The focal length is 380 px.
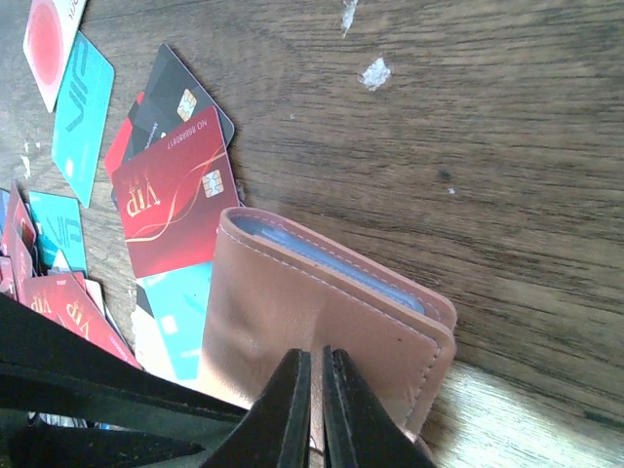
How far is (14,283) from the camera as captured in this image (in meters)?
0.311

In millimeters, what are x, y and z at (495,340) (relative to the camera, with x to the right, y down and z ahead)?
(44, 25, 90)

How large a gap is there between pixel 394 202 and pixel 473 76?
3.4 cm

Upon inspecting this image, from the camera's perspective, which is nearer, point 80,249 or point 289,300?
point 289,300

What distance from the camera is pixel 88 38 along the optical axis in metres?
0.188

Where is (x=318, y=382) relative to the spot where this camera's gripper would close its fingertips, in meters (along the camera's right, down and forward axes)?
(0.001, 0.003, 0.001)

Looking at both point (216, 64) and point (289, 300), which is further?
point (216, 64)

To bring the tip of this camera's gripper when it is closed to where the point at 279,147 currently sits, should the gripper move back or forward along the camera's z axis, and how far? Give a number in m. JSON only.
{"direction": "forward", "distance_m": 0.027}

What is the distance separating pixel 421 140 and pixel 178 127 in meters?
0.099

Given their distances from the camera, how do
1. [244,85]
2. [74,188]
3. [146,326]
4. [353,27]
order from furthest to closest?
1. [74,188]
2. [146,326]
3. [244,85]
4. [353,27]

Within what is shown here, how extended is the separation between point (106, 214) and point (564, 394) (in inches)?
8.36

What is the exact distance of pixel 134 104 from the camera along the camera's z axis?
16.9 centimetres

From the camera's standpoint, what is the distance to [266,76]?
0.396 ft

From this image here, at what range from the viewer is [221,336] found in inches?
4.67

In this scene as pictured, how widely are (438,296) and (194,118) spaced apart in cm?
10.8

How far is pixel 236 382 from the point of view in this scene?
0.118 metres

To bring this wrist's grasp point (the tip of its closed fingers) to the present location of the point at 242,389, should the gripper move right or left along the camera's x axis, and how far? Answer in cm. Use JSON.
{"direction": "left", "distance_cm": 2.2}

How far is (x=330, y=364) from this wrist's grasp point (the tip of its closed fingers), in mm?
12

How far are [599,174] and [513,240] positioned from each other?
0.020 metres

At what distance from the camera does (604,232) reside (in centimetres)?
7.4

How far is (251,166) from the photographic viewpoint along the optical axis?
132 millimetres

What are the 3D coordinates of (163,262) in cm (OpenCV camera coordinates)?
(-6.6, 1.3, 17.1)

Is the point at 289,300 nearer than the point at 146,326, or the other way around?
the point at 289,300

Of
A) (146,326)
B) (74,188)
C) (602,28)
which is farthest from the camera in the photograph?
(74,188)

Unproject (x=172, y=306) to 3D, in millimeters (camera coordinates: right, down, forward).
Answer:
(-63, 33, 174)

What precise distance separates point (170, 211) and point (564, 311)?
0.142m

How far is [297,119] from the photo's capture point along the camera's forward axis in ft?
0.379
